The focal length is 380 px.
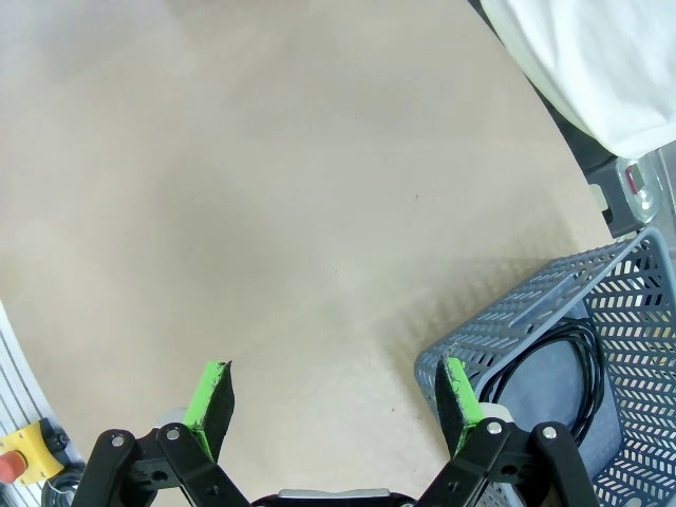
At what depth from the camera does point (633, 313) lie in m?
0.289

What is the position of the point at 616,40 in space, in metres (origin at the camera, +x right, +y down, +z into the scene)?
(0.274, -0.220, 0.255)

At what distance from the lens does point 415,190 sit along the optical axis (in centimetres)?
33.1

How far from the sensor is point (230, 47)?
0.313m

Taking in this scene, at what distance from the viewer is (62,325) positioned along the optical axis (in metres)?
0.272

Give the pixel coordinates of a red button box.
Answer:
[21,449]

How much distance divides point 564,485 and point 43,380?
382 millimetres

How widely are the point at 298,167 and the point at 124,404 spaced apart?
10.03 inches

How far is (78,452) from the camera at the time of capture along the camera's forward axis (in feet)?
0.866

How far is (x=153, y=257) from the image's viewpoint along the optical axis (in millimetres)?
291

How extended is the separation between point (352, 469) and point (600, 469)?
327 millimetres

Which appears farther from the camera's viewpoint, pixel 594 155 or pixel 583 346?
pixel 594 155

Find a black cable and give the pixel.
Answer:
(565, 364)

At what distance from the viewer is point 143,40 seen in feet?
0.983

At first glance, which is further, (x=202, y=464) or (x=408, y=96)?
(x=408, y=96)

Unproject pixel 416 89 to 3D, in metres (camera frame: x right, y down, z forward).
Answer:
(0.076, -0.169, 0.339)

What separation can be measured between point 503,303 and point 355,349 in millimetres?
136

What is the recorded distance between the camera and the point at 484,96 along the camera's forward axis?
13.86 inches

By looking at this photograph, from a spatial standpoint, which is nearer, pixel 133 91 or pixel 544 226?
pixel 133 91
